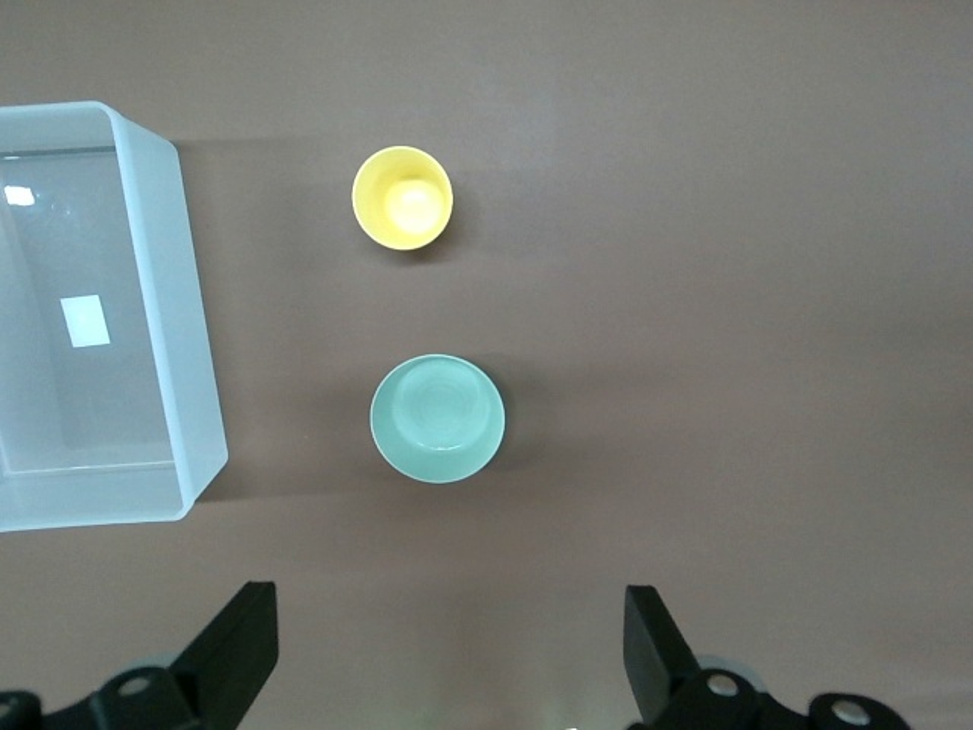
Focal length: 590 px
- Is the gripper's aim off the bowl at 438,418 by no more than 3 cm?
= No
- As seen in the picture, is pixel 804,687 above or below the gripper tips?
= Below
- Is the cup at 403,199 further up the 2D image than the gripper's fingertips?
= Yes
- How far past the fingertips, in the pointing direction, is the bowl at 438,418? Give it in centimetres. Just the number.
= 41.1
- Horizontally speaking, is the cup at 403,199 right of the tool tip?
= No
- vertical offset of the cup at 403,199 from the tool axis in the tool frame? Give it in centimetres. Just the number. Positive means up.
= 18.3
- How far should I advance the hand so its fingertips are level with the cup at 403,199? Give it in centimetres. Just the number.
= 37.9
